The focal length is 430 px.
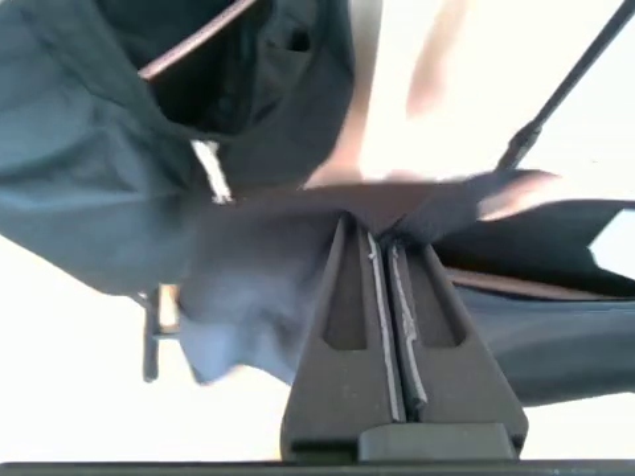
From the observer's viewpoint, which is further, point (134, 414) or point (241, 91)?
point (134, 414)

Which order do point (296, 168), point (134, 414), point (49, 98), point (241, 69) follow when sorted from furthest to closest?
point (134, 414)
point (296, 168)
point (241, 69)
point (49, 98)

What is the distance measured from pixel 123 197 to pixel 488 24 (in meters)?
0.570

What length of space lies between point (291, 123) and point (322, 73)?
3.00 inches

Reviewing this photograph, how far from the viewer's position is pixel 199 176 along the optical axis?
1.519ft

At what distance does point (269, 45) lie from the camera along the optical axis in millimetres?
425

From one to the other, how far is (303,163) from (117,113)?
30.3 centimetres

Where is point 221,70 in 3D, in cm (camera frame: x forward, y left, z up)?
(42.9, 9.3, 16.5)

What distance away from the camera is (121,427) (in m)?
1.191

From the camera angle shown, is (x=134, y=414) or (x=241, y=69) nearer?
(x=241, y=69)

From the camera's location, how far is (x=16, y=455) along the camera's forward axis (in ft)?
3.758

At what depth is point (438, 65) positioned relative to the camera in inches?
27.36

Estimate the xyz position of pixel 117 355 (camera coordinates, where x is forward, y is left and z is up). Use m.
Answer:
(1.280, 0.578, -0.340)

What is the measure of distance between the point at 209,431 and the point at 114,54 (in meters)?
1.118

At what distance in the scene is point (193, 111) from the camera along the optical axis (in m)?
0.435

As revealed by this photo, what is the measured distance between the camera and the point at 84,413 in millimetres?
1209

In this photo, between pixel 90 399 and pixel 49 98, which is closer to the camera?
pixel 49 98

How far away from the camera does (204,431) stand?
3.904 ft

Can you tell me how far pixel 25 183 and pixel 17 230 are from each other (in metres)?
0.080

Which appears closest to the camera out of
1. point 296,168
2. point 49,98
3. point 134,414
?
point 49,98

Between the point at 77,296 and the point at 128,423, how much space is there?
1.362 ft

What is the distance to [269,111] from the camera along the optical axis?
541mm

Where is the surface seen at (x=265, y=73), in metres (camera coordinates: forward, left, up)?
(0.446, 0.053, 0.170)
